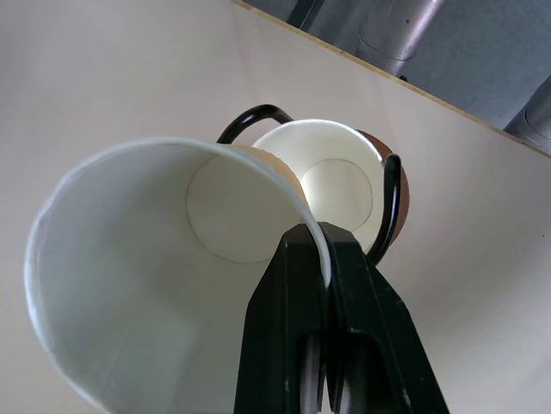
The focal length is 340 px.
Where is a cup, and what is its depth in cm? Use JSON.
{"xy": [153, 266], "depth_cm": 11.3}
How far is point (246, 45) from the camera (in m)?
0.272
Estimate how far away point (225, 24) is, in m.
0.275
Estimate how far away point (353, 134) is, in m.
0.235
